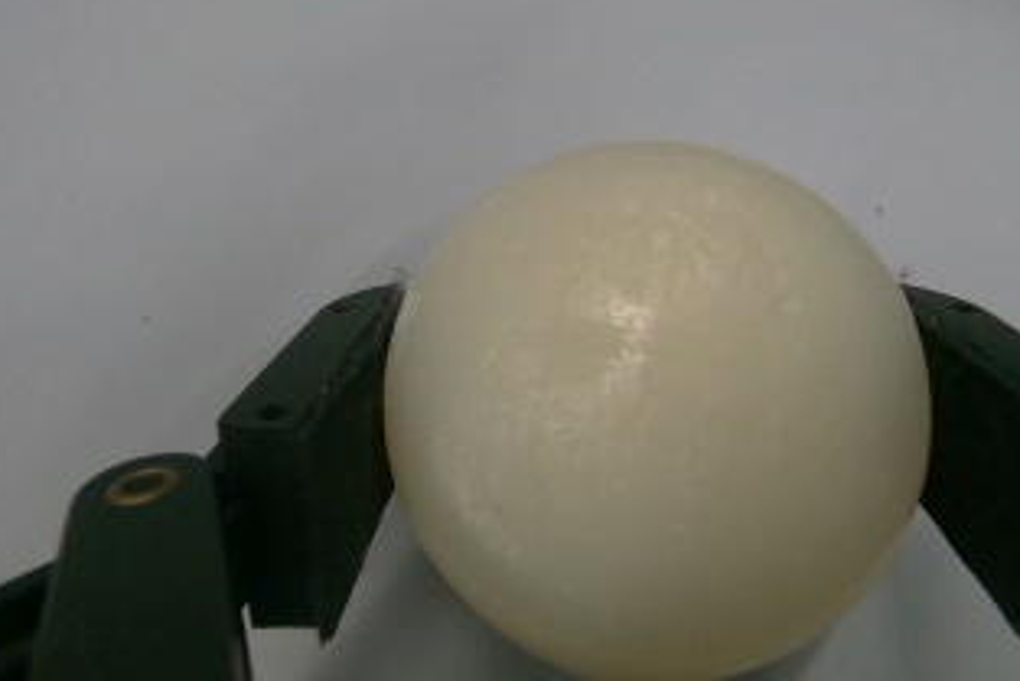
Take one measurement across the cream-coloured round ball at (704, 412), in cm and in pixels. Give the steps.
Physical size ≈ 6.0 cm
Edges: (386, 412), (927, 412)
Size in pixels = 927 − 386 = 541 px
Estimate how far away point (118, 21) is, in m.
0.15
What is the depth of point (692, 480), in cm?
6.8
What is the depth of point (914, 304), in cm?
9.0
